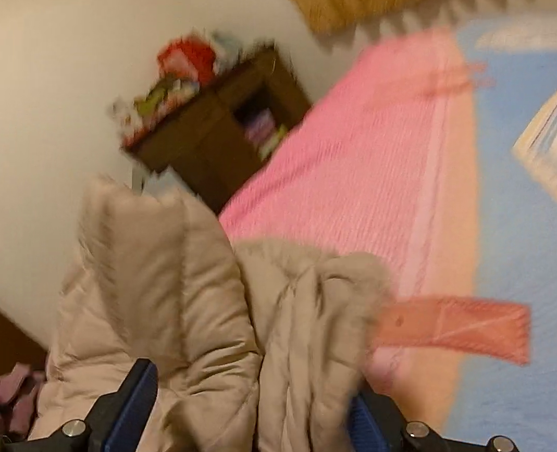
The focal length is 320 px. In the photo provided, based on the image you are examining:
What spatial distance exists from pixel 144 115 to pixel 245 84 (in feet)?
2.06

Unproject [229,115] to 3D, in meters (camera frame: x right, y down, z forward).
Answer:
(-0.254, -0.617, 1.686)

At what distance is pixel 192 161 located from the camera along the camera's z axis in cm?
162.1

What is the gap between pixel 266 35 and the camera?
6.731 ft

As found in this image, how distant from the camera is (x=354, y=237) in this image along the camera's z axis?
342 millimetres

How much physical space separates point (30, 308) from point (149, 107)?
1.30m

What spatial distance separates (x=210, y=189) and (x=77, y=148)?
2.743 ft

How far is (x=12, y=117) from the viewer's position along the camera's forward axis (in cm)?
125.9

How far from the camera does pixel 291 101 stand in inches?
83.82

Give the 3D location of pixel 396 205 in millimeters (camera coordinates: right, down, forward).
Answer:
(132, -26, 344)

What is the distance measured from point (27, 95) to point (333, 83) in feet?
6.52

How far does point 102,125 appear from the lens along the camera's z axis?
1.67 metres

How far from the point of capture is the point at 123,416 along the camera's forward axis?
0.215 ft

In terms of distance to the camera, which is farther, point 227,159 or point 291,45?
point 291,45

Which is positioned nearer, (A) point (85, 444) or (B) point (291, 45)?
(A) point (85, 444)

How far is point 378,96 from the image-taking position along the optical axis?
0.69 meters

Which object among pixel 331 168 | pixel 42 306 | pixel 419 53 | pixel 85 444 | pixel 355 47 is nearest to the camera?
pixel 85 444

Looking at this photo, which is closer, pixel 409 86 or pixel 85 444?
pixel 85 444

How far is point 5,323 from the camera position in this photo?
1.09 metres

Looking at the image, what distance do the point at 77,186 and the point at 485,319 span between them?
188.7cm

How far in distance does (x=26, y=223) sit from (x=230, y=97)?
1323mm

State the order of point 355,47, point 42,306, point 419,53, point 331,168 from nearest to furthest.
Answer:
point 331,168 < point 419,53 < point 42,306 < point 355,47

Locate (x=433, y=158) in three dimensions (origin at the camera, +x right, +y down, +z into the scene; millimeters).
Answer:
(210, -99, 395)
